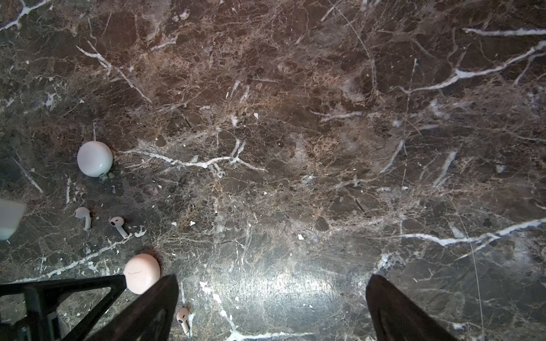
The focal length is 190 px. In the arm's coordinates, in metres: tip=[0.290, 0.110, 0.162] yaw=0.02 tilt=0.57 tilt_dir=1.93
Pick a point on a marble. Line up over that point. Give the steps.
Marble: at (325, 139)
Where the gripper would land: (292, 227)
Offset right in the image: about 0.041 m
Offset up in the image: about 0.102 m
Image right, in the arm's axes = (cos(yaw), sin(yaw)) = (cos(0.02), sin(0.02)) = (1.000, 0.020)
Image up, in the arm's axes = (-sin(yaw), cos(yaw)) = (-0.020, 1.000)
Move = offset right * image right + offset up * image up = 0.041 * (1.000, 0.020) + 0.102 * (-0.020, 1.000) = (0.039, 0.103) m
New position = tip + move = (0.290, 0.110) + (0.039, 0.103) = (0.329, 0.213) m
Length of the move = sqrt(0.039^2 + 0.103^2) = 0.110 m
Lined up before the move (within 0.02 m)? 0.110 >= 0.02, so no
